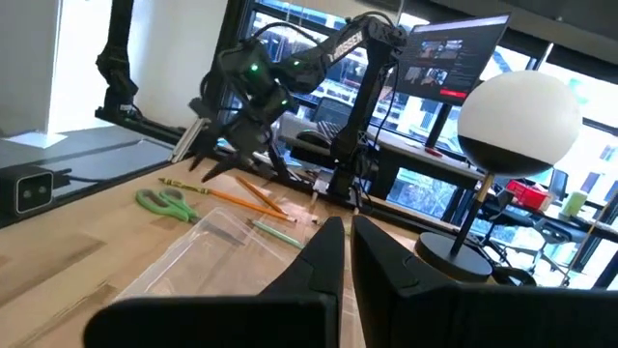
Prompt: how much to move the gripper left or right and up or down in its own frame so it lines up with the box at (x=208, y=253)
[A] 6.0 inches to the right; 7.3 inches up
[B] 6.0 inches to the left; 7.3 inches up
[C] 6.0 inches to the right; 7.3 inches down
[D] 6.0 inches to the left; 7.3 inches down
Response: [D]

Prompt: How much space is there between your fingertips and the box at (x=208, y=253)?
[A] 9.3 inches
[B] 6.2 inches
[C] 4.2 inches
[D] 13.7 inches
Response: [D]

